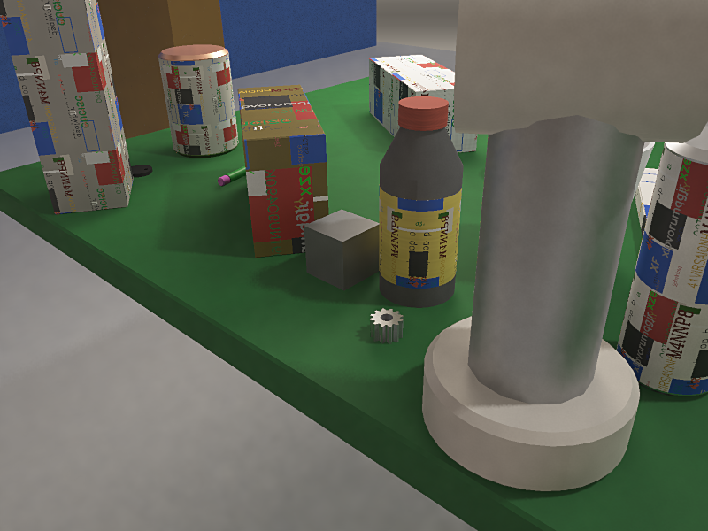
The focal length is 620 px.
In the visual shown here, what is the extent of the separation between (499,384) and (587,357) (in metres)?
0.040

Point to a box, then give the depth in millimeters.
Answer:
(282,166), 445 millimeters

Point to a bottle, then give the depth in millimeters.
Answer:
[419, 207], 375 millimeters

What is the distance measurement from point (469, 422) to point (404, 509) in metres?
1.034

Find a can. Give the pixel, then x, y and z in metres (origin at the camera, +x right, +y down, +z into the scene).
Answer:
(199, 100), at (-0.164, -0.175, 0.652)

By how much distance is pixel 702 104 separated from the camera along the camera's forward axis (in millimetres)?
198

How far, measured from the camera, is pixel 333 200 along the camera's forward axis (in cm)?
57.4

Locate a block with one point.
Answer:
(342, 249)

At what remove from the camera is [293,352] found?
370 millimetres

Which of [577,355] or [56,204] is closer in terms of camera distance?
[577,355]

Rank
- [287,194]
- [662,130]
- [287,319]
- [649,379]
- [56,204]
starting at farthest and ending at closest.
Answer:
1. [56,204]
2. [287,194]
3. [287,319]
4. [649,379]
5. [662,130]

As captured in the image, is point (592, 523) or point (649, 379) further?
point (649, 379)

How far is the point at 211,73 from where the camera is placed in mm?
646

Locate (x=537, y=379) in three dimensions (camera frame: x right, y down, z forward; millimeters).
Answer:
(80, 50, 268)

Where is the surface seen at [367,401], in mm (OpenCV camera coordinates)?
(7, 73, 331)

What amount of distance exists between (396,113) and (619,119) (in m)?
0.525

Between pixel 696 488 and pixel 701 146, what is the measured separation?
0.154m

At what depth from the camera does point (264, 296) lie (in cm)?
42.6

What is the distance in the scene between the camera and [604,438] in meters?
0.262

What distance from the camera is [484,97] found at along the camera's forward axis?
0.695 feet

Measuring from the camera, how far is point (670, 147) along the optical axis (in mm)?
287
